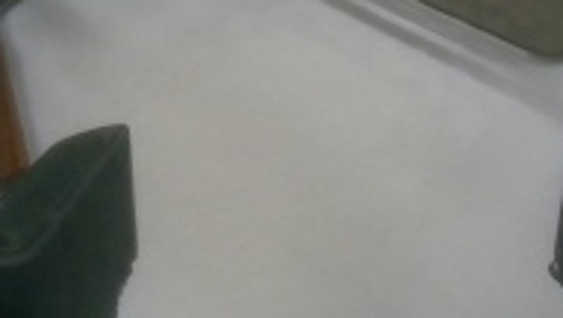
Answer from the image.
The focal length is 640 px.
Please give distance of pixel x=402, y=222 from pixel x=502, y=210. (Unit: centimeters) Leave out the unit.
3.3

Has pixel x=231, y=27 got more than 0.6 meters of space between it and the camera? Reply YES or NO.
NO

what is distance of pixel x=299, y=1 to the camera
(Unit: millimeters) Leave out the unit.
305

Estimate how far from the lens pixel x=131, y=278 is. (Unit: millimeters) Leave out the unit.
218

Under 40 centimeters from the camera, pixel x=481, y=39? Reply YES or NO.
YES

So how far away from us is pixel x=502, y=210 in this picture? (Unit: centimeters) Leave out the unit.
21.3

